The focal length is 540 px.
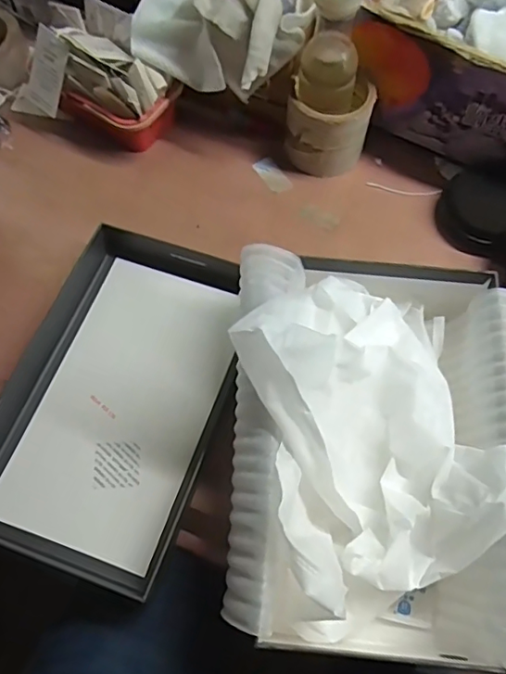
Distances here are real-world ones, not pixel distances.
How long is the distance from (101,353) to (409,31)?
1.363 feet

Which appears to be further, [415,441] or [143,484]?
[143,484]

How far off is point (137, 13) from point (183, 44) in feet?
0.183

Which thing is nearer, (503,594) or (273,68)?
(503,594)

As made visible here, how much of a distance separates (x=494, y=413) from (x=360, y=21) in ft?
1.258

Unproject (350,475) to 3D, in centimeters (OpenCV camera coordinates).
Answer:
(7.5, 10.6, 41.0)

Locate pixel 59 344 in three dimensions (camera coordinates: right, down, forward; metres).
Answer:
(-0.187, 0.008, 0.523)

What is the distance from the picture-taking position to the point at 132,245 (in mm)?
552

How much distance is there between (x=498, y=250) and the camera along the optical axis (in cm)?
54.5

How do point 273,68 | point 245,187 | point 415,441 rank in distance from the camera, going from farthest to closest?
point 245,187, point 273,68, point 415,441

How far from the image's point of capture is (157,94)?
568 millimetres

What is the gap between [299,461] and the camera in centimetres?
39.1

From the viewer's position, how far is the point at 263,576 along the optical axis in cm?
35.5

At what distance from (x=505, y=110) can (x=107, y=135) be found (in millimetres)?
430

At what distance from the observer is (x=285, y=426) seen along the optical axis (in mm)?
384

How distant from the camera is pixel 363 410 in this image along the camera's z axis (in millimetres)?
437

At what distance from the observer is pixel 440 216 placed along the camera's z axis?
0.579 metres

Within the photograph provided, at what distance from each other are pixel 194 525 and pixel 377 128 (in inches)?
18.80

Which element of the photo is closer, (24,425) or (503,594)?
(503,594)

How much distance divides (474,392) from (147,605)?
32.4 cm

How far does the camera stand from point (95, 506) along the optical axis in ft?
1.514

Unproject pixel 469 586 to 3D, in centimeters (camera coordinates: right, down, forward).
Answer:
(16.1, 18.6, 39.6)

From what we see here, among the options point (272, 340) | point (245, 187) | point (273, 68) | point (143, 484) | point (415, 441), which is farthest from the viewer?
point (245, 187)
